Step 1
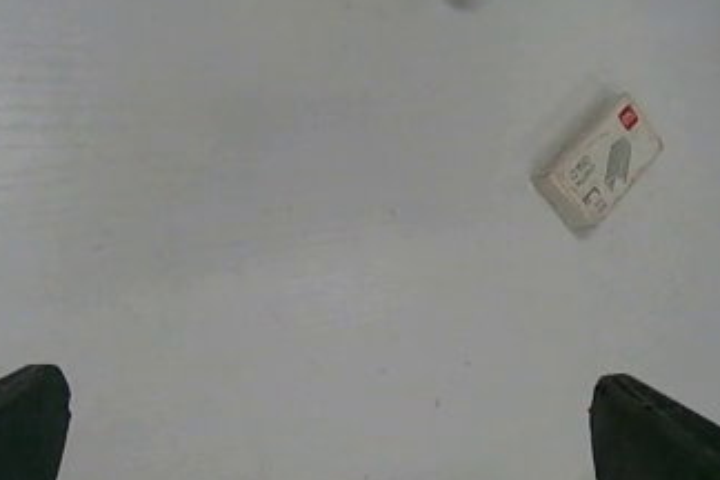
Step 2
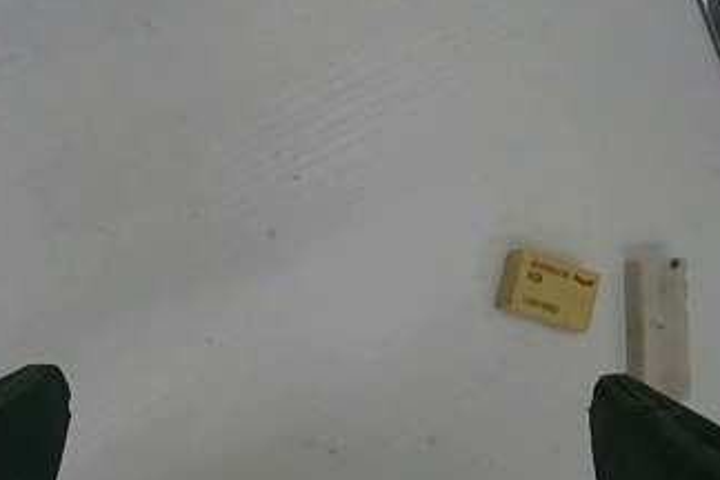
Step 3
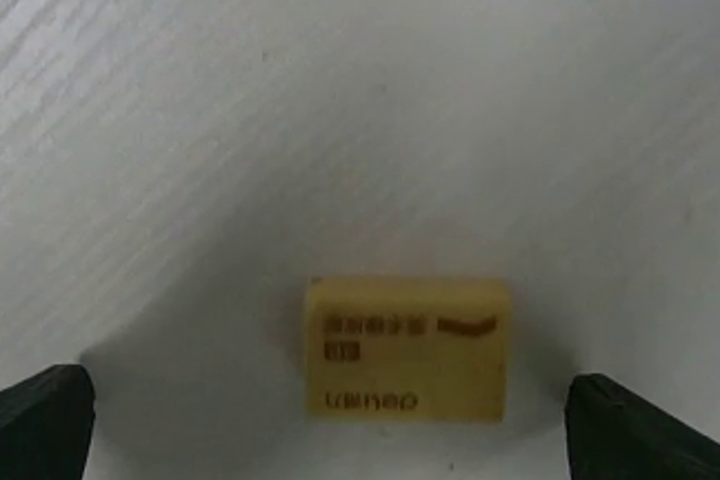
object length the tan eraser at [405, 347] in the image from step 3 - 32 mm.
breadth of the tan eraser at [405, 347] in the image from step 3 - 23 mm.
